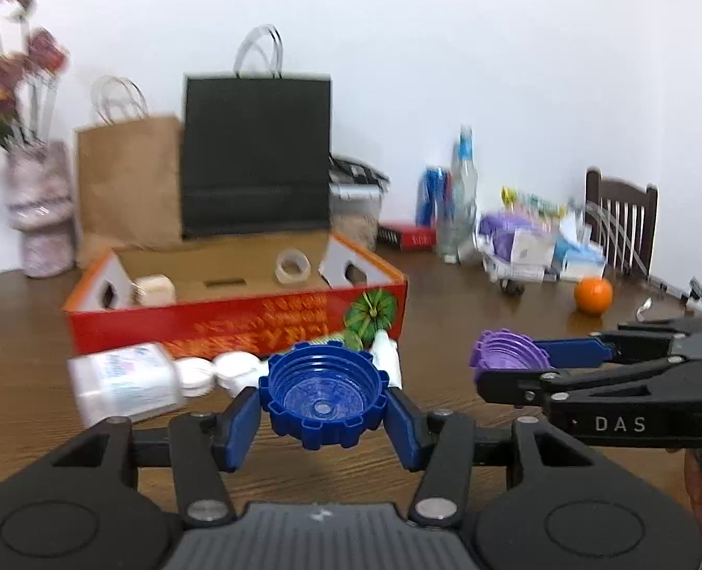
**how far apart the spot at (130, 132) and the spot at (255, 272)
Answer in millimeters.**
About 351 mm

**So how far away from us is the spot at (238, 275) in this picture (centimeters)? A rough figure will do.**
About 55 cm

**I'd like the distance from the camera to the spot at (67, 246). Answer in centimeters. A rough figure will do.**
About 57 cm

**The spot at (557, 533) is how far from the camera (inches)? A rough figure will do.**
About 2 in

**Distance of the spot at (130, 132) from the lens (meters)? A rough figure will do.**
About 0.57 m

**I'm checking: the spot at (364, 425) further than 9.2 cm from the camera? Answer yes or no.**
Yes

